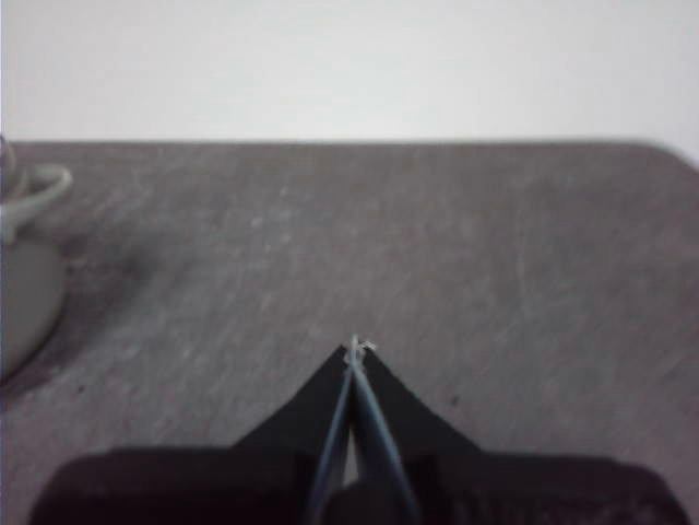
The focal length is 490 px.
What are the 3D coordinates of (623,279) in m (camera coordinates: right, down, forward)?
(0.230, 0.016, 0.430)

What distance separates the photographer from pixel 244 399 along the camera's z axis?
323 mm

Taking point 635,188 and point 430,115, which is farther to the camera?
point 430,115

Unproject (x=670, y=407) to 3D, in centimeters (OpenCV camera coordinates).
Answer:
(19.7, 9.2, 31.2)

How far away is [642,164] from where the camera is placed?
65.6 cm

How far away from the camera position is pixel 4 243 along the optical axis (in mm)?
305

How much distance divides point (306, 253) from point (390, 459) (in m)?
0.41

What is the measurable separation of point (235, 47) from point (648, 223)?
56.7 cm

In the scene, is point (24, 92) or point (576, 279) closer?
point (576, 279)

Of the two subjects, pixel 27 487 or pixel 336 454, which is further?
pixel 27 487

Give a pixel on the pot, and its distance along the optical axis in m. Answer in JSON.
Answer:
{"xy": [23, 286], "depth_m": 0.324}

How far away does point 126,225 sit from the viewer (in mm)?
532

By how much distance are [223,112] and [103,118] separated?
0.18 meters

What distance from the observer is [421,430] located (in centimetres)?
8.6

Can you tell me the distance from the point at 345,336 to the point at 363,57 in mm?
465

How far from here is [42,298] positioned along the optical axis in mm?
341

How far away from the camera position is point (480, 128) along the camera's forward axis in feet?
2.42

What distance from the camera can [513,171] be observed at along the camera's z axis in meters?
0.65
